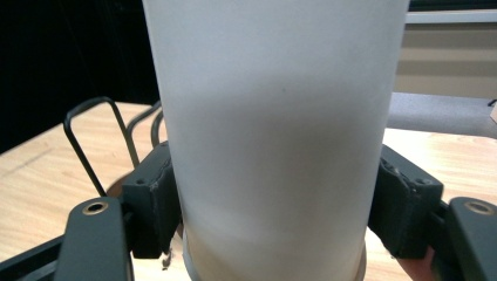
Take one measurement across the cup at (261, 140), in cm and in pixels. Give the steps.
Real size ≈ 5.2 cm
Opposite edges: (169, 140), (381, 140)
Apparent size = 381 − 169 = 212 px
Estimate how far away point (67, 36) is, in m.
1.159
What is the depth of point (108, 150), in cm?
43.9
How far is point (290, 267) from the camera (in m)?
0.067
